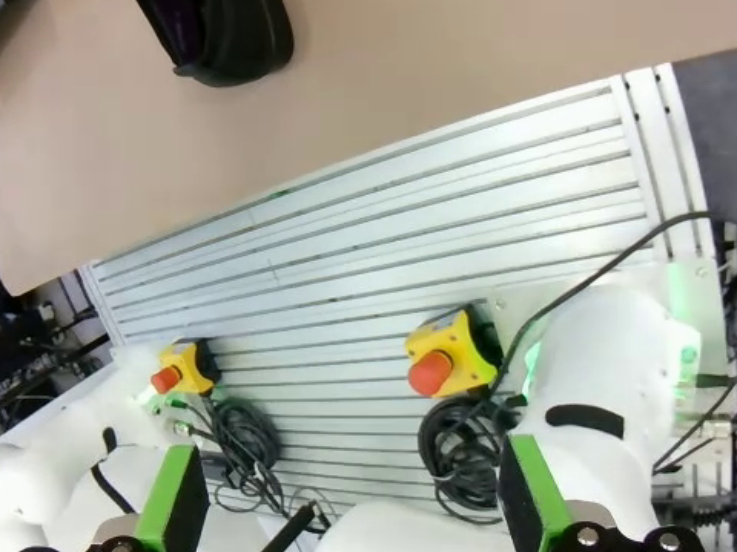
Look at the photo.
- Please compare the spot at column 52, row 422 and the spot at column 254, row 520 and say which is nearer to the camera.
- the spot at column 52, row 422
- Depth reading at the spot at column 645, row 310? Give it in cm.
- 48.1 cm
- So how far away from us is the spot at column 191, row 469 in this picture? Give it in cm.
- 12.4 cm
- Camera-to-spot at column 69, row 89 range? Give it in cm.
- 59.8 cm
